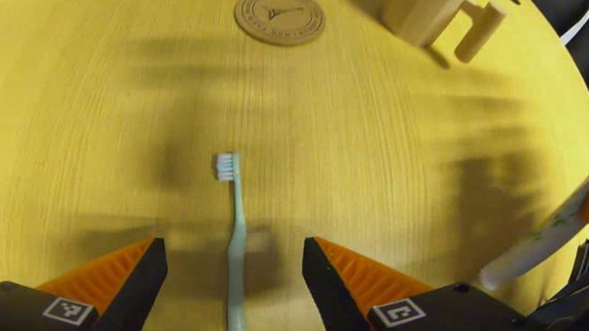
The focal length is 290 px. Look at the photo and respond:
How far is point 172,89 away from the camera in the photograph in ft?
0.637

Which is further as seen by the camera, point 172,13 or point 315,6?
point 315,6

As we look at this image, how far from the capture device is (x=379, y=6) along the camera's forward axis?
0.881 feet

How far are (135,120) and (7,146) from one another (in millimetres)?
124

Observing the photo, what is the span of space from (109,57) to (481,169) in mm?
349

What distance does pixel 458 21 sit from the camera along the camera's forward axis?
0.960ft

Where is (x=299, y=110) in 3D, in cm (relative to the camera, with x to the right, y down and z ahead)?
(0.4, -4.6, 21.0)

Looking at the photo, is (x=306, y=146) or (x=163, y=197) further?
(x=306, y=146)

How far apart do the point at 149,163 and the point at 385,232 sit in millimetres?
171

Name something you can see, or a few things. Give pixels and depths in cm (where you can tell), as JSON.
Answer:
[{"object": "wooden desktop", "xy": [66, 110], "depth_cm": 17.0}, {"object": "pale green toothbrush", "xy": [233, 254], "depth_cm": 16.8}, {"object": "round coaster", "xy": [279, 17], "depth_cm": 23.4}, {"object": "tube", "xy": [563, 214]}]

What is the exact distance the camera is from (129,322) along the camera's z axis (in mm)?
81

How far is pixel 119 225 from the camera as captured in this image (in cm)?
15.9

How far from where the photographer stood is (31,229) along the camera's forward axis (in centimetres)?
13.9

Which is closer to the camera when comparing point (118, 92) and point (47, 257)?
point (47, 257)

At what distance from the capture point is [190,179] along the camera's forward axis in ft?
0.587

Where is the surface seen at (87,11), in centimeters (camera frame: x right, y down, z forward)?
(-20.7, -17.3, 19.6)

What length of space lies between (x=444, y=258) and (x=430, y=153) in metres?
0.098

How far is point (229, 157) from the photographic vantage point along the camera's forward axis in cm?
18.7
